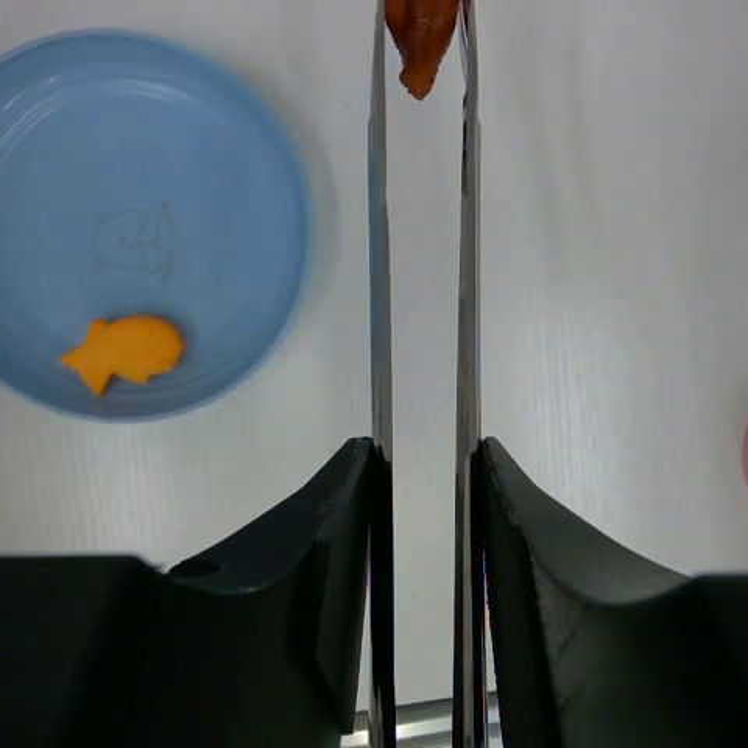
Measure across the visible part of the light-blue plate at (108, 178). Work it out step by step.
True size: about 19.8 cm
Edge pixels: (113, 31), (113, 418)
Apparent size = 418 - 31 = 387 px
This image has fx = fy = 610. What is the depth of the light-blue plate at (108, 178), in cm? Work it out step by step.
Distance from the camera = focal length * true size / apparent size = 610 * 19.8 / 387 = 31.2 cm
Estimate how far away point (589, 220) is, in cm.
35.9
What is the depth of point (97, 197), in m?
0.33
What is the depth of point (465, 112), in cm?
34.7
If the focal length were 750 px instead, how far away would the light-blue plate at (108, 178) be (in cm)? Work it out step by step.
Distance from the camera = focal length * true size / apparent size = 750 * 19.8 / 387 = 38.4 cm
